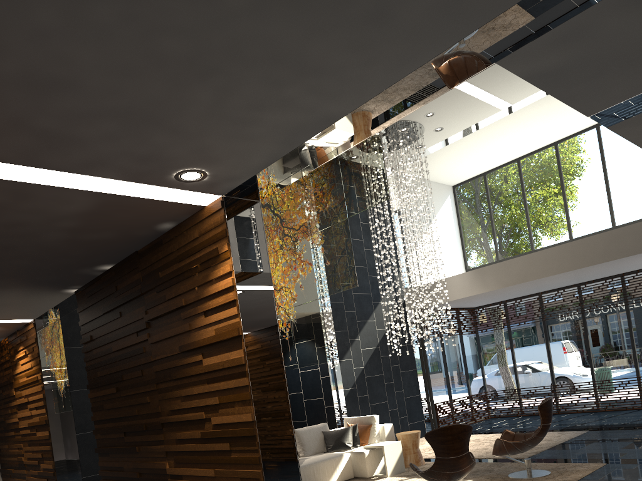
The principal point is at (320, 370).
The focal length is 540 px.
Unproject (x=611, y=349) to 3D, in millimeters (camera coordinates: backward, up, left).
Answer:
(-11334, 442, -6092)

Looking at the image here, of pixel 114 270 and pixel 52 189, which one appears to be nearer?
pixel 52 189

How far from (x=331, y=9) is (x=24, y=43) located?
1076 millimetres

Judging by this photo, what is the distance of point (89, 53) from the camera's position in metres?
1.97

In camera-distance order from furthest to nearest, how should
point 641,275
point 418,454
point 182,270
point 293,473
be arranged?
1. point 641,275
2. point 418,454
3. point 182,270
4. point 293,473

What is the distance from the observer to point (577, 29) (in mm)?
2269

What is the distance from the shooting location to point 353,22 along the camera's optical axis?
6.59 ft

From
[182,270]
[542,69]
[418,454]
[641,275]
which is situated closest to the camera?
[542,69]

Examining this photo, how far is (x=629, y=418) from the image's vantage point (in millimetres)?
10003

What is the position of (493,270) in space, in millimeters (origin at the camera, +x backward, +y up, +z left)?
(-10610, 1952, -3378)

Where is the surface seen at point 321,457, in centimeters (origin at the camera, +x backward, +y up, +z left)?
(-781, -126, 0)

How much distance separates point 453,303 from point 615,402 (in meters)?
3.93

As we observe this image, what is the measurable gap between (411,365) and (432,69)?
9485 mm

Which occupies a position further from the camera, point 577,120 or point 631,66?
point 577,120

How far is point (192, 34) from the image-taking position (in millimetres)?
1947

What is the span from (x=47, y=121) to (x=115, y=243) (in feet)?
6.22

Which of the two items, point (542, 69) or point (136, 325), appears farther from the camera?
point (136, 325)

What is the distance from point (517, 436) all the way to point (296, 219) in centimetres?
405

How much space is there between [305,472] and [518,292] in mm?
6964

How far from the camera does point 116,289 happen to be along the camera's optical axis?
484cm

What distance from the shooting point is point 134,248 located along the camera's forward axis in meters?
4.42

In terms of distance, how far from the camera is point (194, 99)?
93.2 inches

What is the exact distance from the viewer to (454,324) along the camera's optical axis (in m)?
13.0
